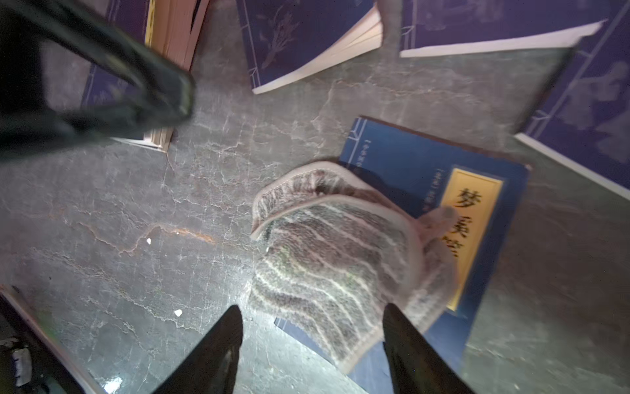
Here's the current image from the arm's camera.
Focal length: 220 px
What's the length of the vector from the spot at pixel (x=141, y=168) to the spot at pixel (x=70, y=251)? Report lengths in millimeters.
approximately 135 mm
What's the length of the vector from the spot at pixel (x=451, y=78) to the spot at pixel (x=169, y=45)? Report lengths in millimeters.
approximately 281 mm
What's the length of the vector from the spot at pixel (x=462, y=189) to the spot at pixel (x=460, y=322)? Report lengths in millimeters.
approximately 90 mm
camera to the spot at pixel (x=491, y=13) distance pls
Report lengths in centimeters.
approximately 18.0 cm
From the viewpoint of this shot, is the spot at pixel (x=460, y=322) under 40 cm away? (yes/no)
yes
